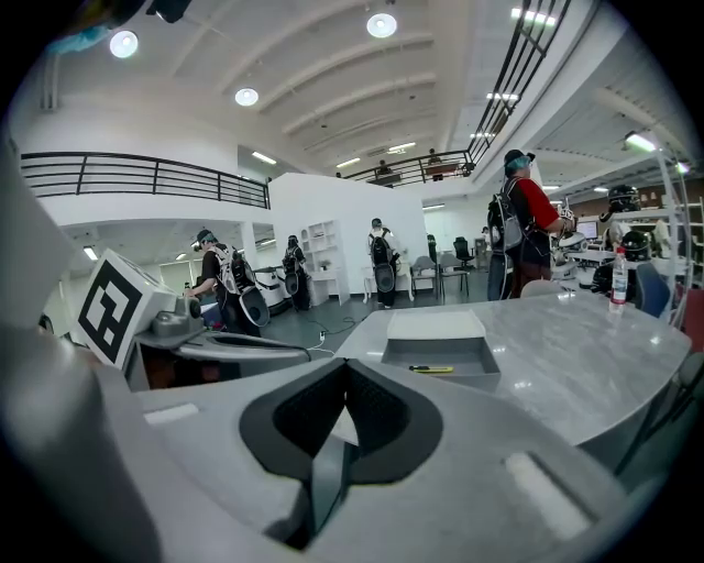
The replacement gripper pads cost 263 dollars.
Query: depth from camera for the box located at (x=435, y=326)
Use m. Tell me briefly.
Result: 0.41 m from the camera.
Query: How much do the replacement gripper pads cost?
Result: The replacement gripper pads cost 263 dollars.
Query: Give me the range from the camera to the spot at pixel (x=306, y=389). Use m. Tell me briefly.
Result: Depth: 0.07 m.
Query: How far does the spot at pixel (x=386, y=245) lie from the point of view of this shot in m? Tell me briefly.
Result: Estimated at 2.61 m.
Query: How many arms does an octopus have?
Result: An octopus has eight arms.
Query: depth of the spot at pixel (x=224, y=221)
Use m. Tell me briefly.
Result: Around 3.28 m.
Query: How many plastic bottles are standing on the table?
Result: One bottle
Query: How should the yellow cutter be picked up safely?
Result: By the handle, blade retracted
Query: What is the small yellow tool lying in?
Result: The small yellow tool is lying in the open grey box on the table.
